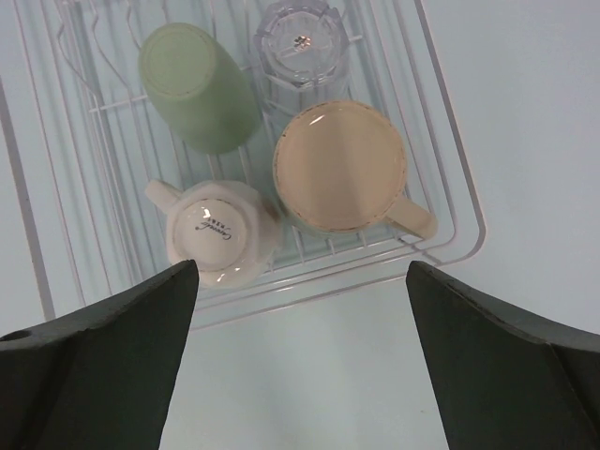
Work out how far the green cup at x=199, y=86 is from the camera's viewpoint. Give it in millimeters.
231 mm
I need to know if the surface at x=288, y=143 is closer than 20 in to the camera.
yep
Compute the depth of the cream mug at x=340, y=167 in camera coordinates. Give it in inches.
8.2 in
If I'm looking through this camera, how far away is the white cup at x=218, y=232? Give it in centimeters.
22.5 cm
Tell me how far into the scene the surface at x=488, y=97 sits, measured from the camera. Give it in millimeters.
344 mm
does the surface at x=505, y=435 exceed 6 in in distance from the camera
nope
